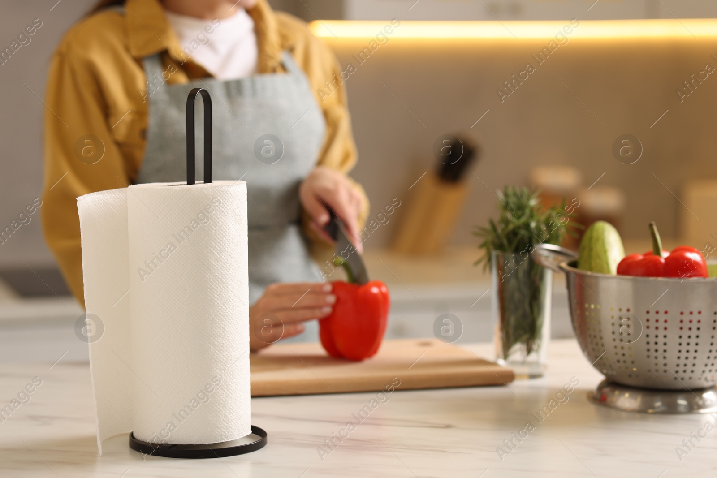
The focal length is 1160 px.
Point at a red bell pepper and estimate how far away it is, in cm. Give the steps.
Location: (356, 319)
Edges: (343, 358), (369, 282)
Size in pixels = sqrt((369 - 343)**2 + (358 - 282)**2) = 80 px
True size ~ 9.3 cm
Distance = focal length * true size / size in pixels = 1160 * 9.3 / 80 = 134.8 cm
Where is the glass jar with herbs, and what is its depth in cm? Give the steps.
Location: (520, 277)
Edges: (520, 376), (522, 188)
Size in pixels = sqrt((522 - 520)**2 + (376 - 188)**2) = 188 px
True size ~ 21.1 cm
Distance = focal length * true size / size in pixels = 1160 * 21.1 / 188 = 130.2 cm
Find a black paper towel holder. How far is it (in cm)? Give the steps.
Location: (258, 432)
Edges: (198, 88), (204, 455)
Size in pixels = sqrt((204 - 198)**2 + (455 - 88)**2) = 367 px
True size ~ 32.0 cm
Distance = focal length * true size / size in pixels = 1160 * 32.0 / 367 = 101.1 cm
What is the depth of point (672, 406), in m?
1.15
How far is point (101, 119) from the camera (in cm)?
152.0
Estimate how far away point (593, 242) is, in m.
1.22
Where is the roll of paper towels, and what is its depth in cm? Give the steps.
Location: (168, 310)
Edges: (161, 183), (176, 444)
Size in pixels = sqrt((176 - 161)**2 + (444 - 183)**2) = 261 px
True size ~ 22.3 cm
Distance = focal length * true size / size in pixels = 1160 * 22.3 / 261 = 99.1 cm
